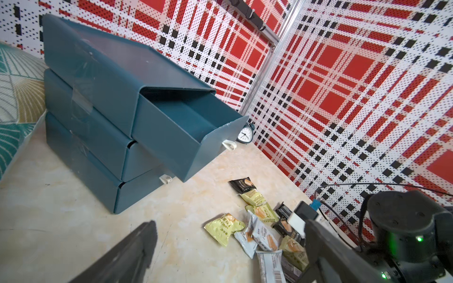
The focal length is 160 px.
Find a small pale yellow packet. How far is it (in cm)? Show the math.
Pixel: (225, 225)
Edges: (213, 237), (234, 217)
Size in pixels = √((234 - 213)² + (237 - 217)²) = 29 px
Actual size ≈ 5.8 cm
Distance = focal length × actual size / size in pixels = 160 × 5.8 / 29 = 32.0 cm
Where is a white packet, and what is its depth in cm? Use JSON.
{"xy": [269, 260], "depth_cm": 32.0}
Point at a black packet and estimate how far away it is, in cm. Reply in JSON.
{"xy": [243, 185], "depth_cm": 48.3}
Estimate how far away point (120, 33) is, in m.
0.461
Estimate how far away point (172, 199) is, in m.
0.352
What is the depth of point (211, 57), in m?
0.667
